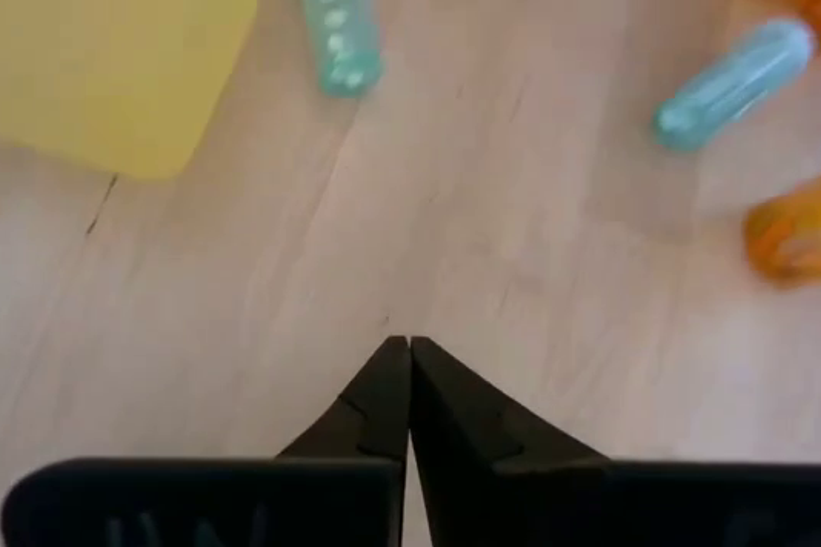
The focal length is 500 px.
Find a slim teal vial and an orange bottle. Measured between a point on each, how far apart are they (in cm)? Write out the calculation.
Slim teal vial: pixel (766, 60), depth ≈ 20.6 cm
Orange bottle: pixel (797, 223), depth ≈ 19.0 cm
Gap across the image ≈ 7.0 cm
Depth gap = 20.6 - 19.0 = 1.6 cm
Distance = √(gap across the image² + depth gap²) = √(7.0² + 1.6²) = 7.2 cm
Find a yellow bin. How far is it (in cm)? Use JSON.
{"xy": [89, 77], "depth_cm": 17.7}
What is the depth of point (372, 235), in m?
0.182
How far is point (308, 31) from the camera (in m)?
0.198
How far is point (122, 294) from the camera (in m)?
0.163
